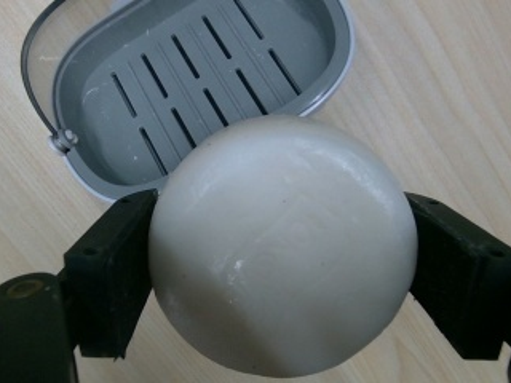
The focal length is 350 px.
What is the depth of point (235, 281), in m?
0.08
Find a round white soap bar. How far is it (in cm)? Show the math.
Location: (285, 235)
Endpoints: (187, 340), (372, 155)
Span in pixels = √((372 - 187)² + (340 - 155)²) = 262 px
True span ≈ 6.2 cm
Depth = focal length · true span / span in pixels = 350 · 6.2 / 262 = 8.3 cm
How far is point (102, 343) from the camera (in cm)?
7.1
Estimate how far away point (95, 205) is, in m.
0.19
